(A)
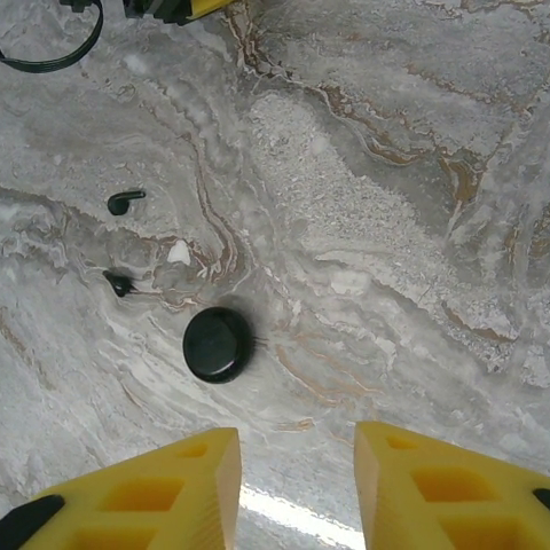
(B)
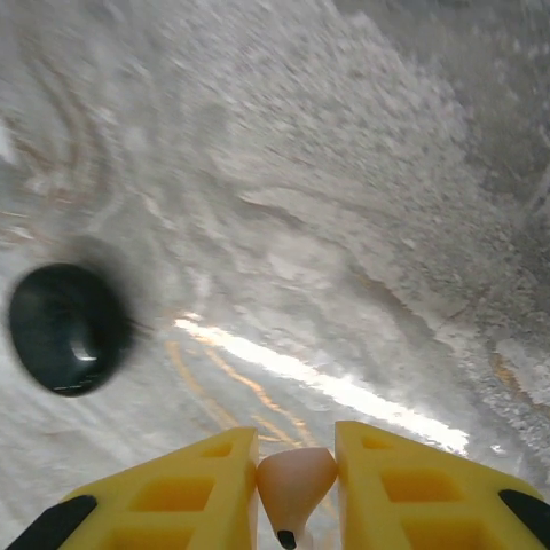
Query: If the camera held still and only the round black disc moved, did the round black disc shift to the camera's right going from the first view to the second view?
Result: No.
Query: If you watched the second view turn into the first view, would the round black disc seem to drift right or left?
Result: Right.
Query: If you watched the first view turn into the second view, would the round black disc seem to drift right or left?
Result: Left.
